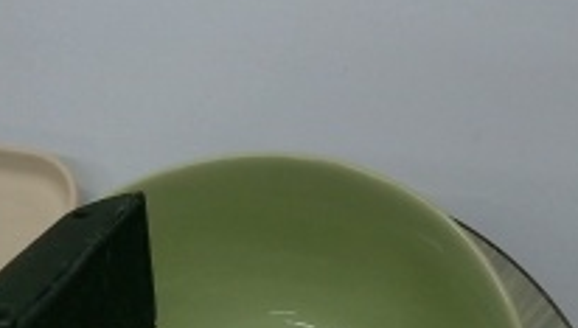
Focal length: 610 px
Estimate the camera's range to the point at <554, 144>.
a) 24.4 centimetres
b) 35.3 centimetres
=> a) 24.4 centimetres
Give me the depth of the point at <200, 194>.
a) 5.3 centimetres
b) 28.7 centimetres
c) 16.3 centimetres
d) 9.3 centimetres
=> c) 16.3 centimetres
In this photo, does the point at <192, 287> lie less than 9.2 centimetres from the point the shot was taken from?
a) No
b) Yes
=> a) No
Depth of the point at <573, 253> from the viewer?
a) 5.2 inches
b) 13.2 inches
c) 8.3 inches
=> c) 8.3 inches
